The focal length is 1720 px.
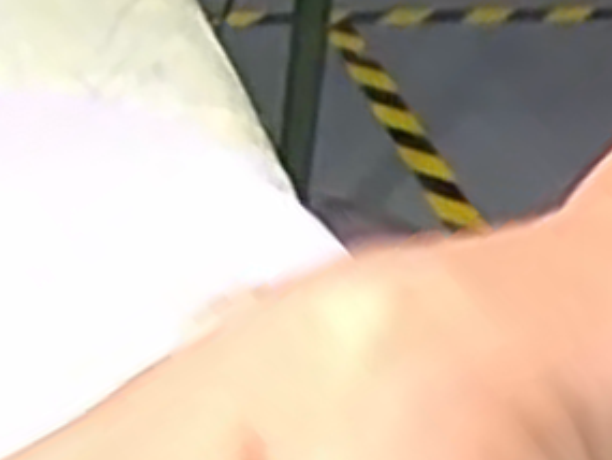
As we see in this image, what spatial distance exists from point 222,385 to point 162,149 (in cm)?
33.3

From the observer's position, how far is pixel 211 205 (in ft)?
1.537

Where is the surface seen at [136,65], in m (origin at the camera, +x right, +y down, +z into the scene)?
(-0.051, -0.050, 0.518)

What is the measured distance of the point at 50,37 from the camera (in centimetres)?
54.6

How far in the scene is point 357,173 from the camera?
179.9 cm

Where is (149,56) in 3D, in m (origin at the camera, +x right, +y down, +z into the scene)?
(-0.048, -0.053, 0.525)

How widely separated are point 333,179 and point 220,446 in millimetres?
1640

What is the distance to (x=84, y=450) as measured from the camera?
15.7 centimetres

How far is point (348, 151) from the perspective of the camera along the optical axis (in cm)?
179.9

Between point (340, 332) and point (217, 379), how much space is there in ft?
0.046

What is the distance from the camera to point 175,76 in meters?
0.516

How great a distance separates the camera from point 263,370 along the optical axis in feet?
0.481

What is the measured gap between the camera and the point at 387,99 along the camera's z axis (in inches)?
79.63

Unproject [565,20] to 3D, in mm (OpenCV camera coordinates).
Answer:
(322, -261, 2205)

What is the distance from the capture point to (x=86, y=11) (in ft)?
1.857

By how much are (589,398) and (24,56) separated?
406mm
